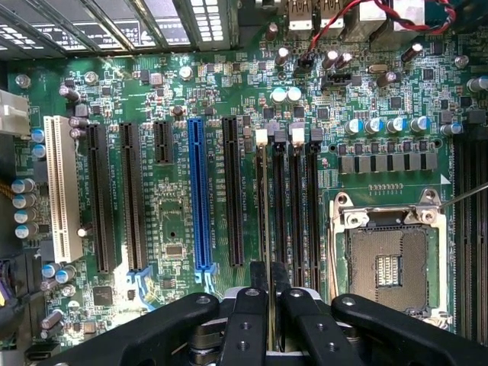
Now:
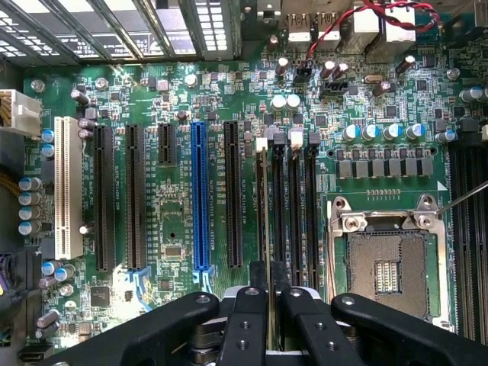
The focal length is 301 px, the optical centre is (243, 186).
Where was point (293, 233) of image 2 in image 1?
[294, 230]
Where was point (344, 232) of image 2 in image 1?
[346, 229]
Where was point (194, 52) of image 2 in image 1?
[188, 42]
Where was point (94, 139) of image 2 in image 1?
[87, 138]
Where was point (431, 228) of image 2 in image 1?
[433, 222]
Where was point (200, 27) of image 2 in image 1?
[195, 19]
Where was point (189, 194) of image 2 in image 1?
[188, 192]
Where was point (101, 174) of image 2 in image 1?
[97, 174]
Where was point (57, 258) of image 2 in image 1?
[57, 261]
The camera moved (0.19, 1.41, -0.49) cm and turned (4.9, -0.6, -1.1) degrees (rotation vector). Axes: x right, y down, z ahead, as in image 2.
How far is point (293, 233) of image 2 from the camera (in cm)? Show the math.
Same point in image 1: (294, 230)
Lens distortion: small
Without the rotation = (294, 230) rotated by (-4.9, 0.6, 1.1) degrees = (297, 258)
Shift in y = 258 - 233 = 25 px
Pixels from centre = 258 - 186 = 72 px
Depth = (focal length · move down - pixels from centre · move ahead) / shift = (301 · 1.41 - 72 · (-0.49)) / 25 = (424.41 - (-35.28)) / 25 = 459.69 / 25 = 18.4 cm
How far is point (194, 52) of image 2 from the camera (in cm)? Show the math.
Same point in image 1: (188, 42)
Lens distortion: small
Without the rotation = (188, 42) rotated by (-4.9, 0.6, 1.1) degrees = (196, 72)
Shift in y = 72 - 52 = 20 px
Pixels from centre = 72 - 186 = -114 px
Depth = (focal length · move down - pixels from centre · move ahead) / shift = (301 · 1.41 - (-114) · (-0.49)) / 20 = (424.41 - 55.86) / 20 = 368.55 / 20 = 18.4 cm
